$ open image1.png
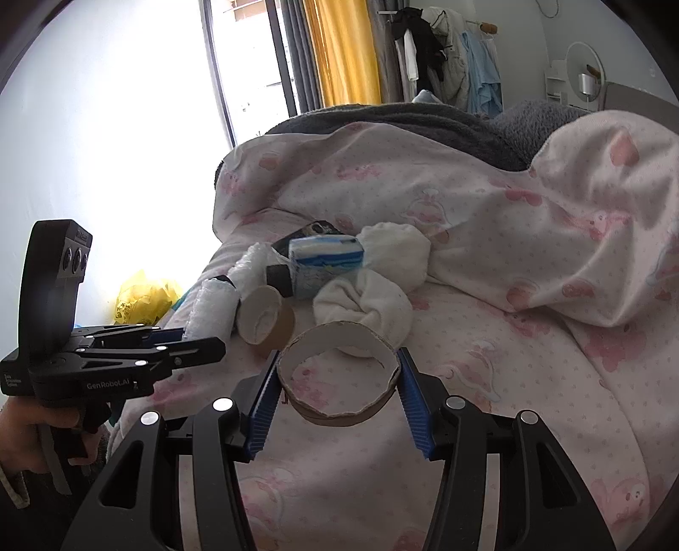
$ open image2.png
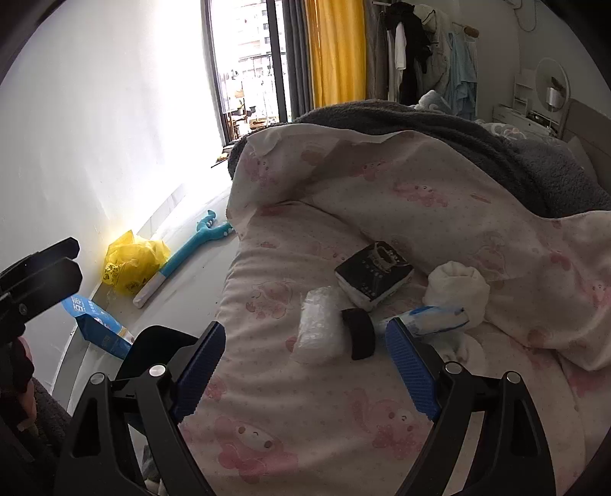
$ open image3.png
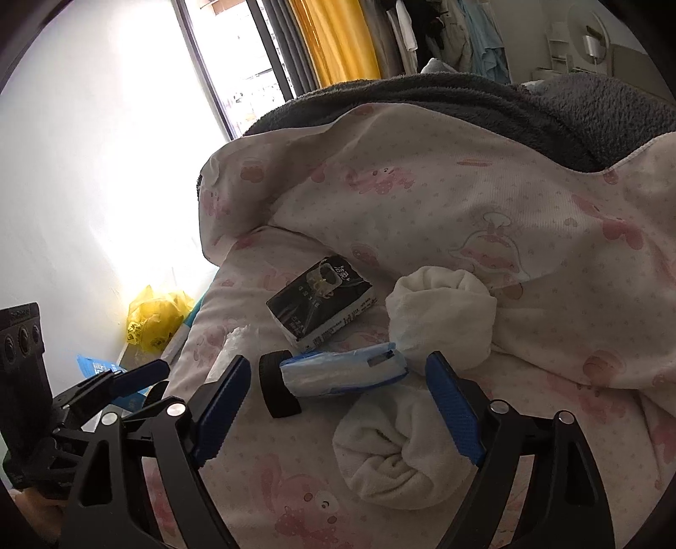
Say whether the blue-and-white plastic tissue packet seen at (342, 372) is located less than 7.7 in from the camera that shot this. yes
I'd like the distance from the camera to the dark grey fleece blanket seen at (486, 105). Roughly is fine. 7 in
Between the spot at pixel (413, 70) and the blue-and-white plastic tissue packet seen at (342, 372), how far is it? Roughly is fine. 70 in
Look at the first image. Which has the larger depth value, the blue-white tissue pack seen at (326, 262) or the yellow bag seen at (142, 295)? the yellow bag
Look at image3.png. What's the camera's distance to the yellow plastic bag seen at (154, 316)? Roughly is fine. 33 in
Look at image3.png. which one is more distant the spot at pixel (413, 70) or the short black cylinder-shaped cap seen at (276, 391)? the spot at pixel (413, 70)
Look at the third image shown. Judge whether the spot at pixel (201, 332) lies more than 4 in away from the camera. yes
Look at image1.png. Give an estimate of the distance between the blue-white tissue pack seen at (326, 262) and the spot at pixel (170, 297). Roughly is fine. 41 in
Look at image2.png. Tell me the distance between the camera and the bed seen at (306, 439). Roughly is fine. 5 in
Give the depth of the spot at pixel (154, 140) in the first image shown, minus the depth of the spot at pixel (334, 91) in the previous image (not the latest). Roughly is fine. -16 in
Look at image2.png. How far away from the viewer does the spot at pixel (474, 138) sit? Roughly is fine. 10 in
